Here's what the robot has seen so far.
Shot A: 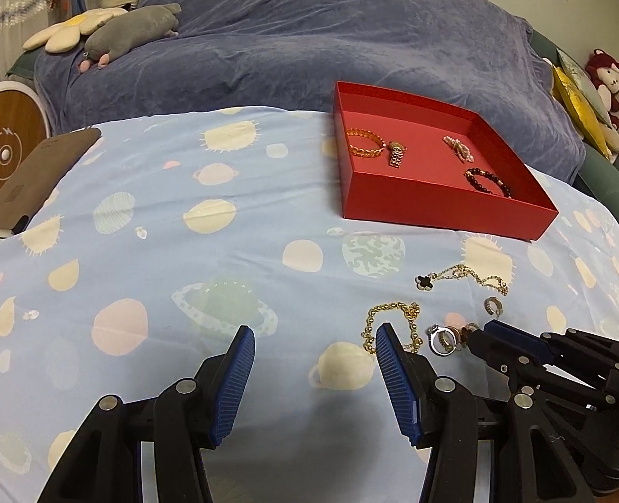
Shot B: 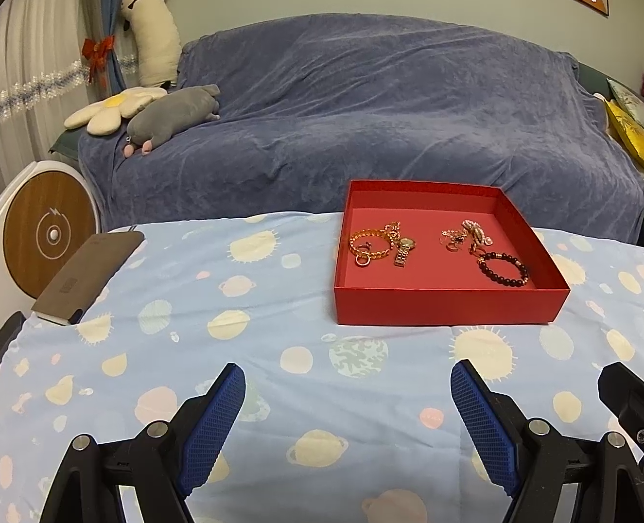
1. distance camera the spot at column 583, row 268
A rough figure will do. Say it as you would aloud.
Thirty-two centimetres
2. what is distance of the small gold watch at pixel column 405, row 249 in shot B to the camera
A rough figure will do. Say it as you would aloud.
Thirty-six centimetres
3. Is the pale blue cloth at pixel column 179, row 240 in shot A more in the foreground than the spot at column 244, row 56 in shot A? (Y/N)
Y
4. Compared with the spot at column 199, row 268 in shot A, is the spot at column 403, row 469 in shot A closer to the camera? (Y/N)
Y
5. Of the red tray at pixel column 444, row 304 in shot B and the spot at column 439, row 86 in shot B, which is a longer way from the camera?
The spot at column 439, row 86 in shot B
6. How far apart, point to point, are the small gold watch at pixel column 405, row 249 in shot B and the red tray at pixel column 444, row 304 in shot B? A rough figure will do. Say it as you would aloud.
Twelve centimetres
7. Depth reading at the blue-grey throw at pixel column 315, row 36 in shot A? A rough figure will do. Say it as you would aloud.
Seventy-eight centimetres
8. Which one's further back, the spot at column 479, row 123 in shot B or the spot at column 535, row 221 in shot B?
The spot at column 479, row 123 in shot B
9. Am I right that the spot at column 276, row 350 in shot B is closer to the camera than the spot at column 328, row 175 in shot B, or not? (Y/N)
Y
